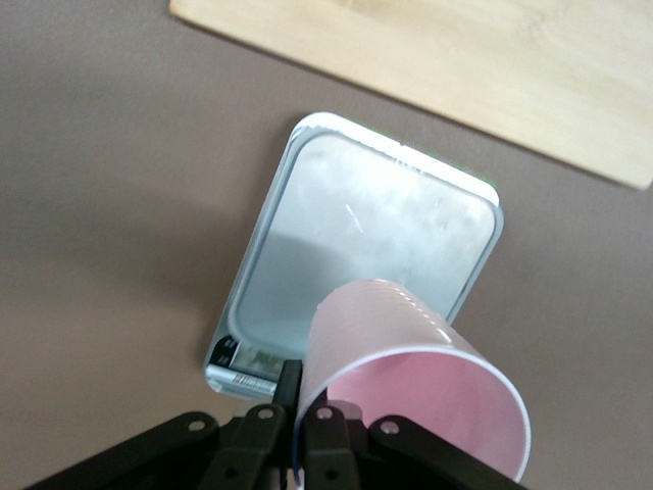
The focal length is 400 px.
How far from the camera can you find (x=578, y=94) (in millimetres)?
249

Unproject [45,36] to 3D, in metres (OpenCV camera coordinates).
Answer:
(-0.161, -0.121, 0.223)

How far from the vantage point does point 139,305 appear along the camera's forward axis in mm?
278

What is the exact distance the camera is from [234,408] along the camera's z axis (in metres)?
0.31

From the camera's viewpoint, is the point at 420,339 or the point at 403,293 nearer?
the point at 420,339

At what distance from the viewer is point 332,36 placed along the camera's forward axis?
22.5cm

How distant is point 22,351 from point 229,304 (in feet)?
0.53

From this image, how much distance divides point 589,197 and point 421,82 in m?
0.16

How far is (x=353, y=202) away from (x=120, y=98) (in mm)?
154

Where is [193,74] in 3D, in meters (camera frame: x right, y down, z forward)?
(-0.082, -0.106, 0.237)

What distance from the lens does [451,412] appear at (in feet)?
0.56

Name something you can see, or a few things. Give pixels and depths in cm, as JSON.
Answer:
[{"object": "cup", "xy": [408, 383], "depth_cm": 20.0}]

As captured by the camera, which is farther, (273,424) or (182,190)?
(182,190)

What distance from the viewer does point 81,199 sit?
25.2 centimetres

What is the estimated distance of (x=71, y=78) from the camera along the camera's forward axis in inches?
9.07

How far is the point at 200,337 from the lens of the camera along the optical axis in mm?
291

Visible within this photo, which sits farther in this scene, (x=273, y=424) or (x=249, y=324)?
(x=249, y=324)

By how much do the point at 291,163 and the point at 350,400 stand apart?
0.13 metres
